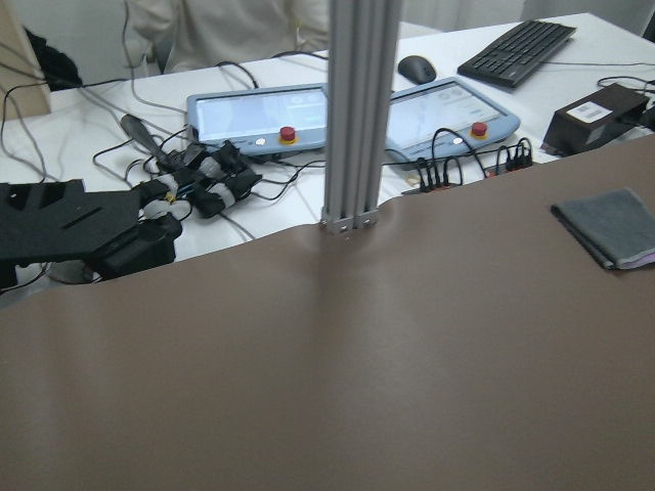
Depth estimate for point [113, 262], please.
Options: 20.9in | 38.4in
20.9in
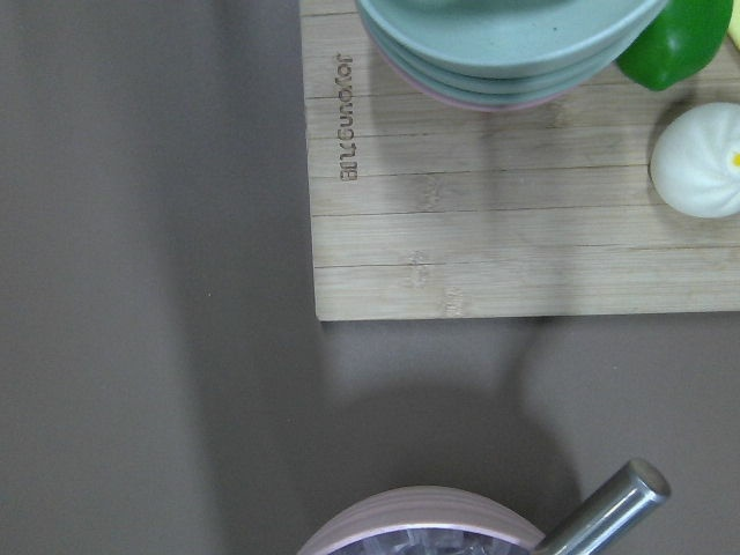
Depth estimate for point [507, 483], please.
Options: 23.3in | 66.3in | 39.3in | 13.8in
13.8in
